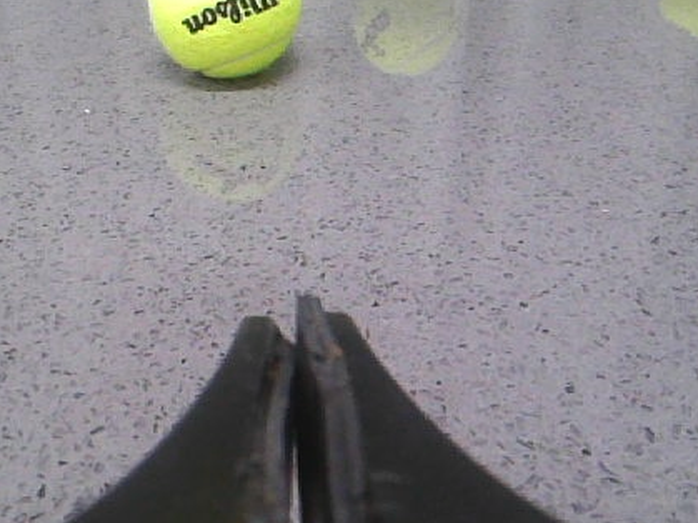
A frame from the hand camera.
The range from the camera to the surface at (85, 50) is 39.9 centimetres.
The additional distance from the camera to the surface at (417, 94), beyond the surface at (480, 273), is 11.3 centimetres.
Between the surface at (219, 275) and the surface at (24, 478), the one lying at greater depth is the surface at (219, 275).
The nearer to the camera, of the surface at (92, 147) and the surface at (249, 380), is the surface at (249, 380).
